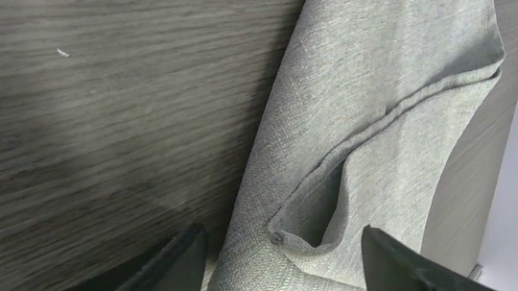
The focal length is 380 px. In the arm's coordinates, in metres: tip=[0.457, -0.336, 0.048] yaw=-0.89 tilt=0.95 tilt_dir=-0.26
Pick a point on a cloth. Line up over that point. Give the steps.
Cloth: pixel (392, 60)
Going straight down, the gripper lands at: (281, 230)
Offset right in the image ≈ 0.120 m
Offset up in the image ≈ 0.059 m
Image right, in the arm's axes = (cos(yaw), sin(yaw)) = (cos(-0.89), sin(-0.89)) = (0.629, -0.777)
Image up, in the arm's axes = (-sin(yaw), cos(yaw)) = (0.777, 0.629)
Move = offset right × image right + offset up × image up = 0.120 × (0.629, -0.777) + 0.059 × (0.777, 0.629) = (0.121, -0.056) m
Goal = tip + move = (0.457, -0.336) + (0.121, -0.056) = (0.578, -0.392) m
Length of the move = √(0.121² + (-0.056)²) = 0.133 m
Lined up already (within 0.02 m)? 0.133 ≥ 0.02, so no
